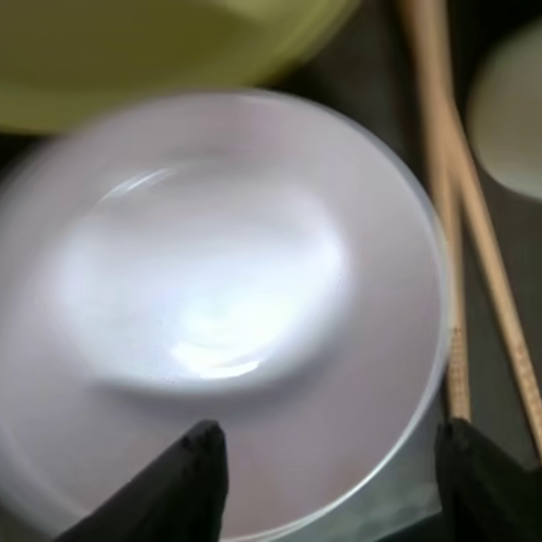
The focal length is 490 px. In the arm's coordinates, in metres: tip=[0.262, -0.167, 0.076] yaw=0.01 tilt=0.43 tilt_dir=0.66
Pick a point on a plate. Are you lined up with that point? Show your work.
Plate: at (197, 276)
Going straight down, the gripper lands at: (248, 330)
Error right in the picture ≈ -0.016 m
Error up in the picture ≈ 0.019 m
Picture right, in the arm's axes = (cos(yaw), sin(yaw)) = (cos(0.01), sin(0.01)) = (1.000, 0.010)
Picture up, in the arm's axes = (-sin(yaw), cos(yaw)) = (-0.010, 1.000)
Move = error right × picture right + error up × picture up = -0.016 × (1.000, 0.010) + 0.019 × (-0.010, 1.000) = (-0.016, 0.019) m
Target = tip + move = (0.262, -0.167) + (-0.016, 0.019) = (0.246, -0.148) m
Distance to move = √((-0.016)² + 0.019²) = 0.025 m
Lined up (within 0.02 m)? 0.025 ≥ 0.02, so no
